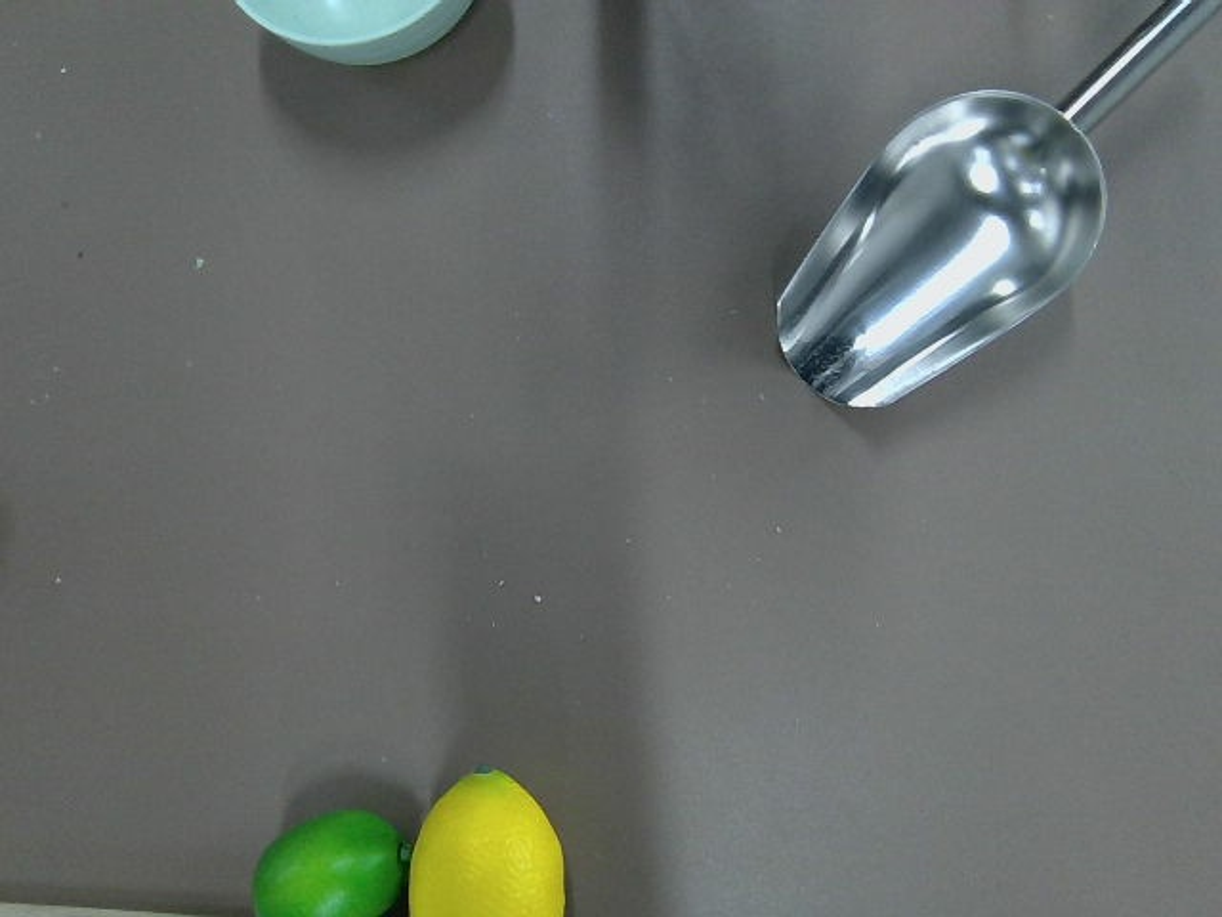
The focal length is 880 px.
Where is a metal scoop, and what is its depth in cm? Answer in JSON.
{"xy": [969, 224], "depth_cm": 38.8}
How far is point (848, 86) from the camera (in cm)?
42.8
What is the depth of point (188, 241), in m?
0.46
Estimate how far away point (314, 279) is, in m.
0.45
